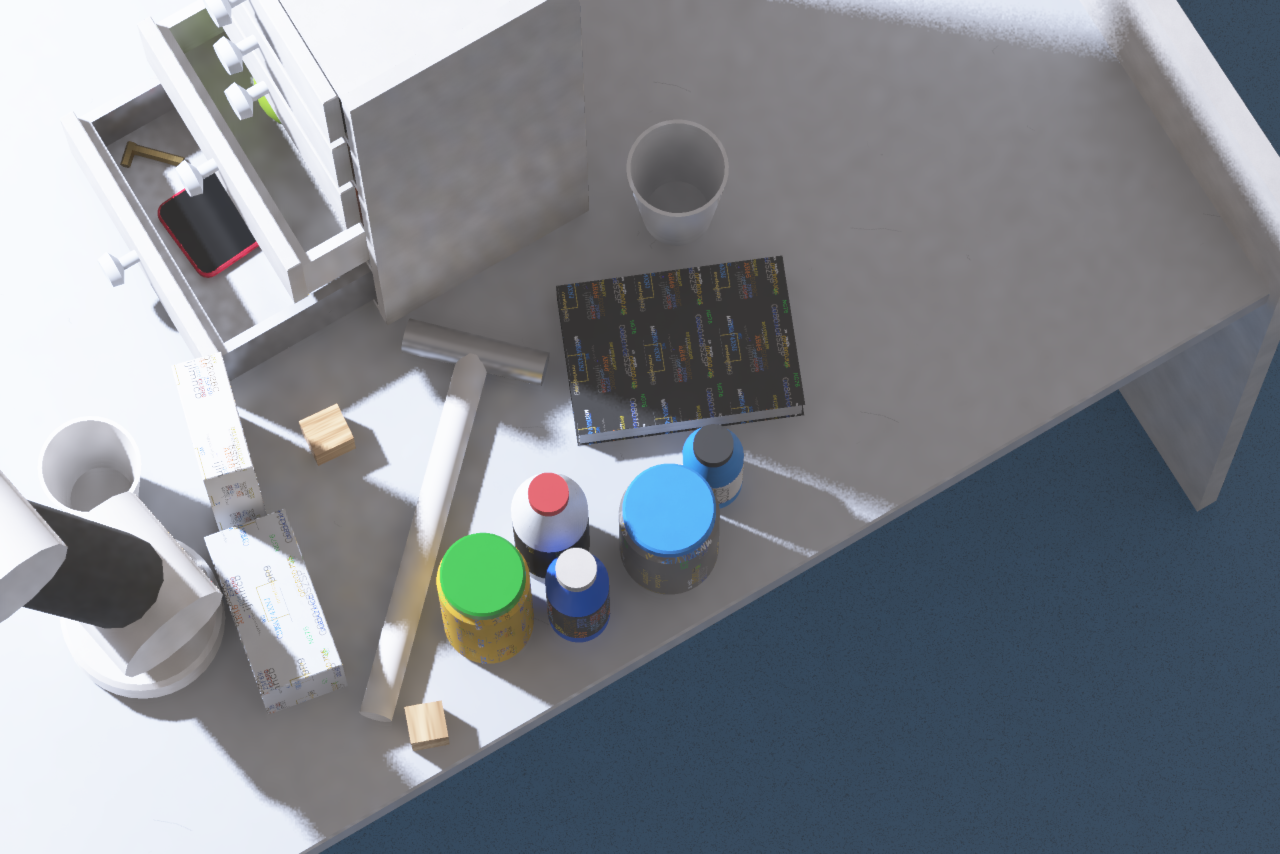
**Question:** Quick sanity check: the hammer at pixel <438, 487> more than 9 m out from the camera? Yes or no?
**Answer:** no

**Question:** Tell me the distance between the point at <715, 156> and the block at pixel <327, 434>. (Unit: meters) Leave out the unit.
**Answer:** 0.36

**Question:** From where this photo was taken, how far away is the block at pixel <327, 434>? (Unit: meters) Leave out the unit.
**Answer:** 4.06

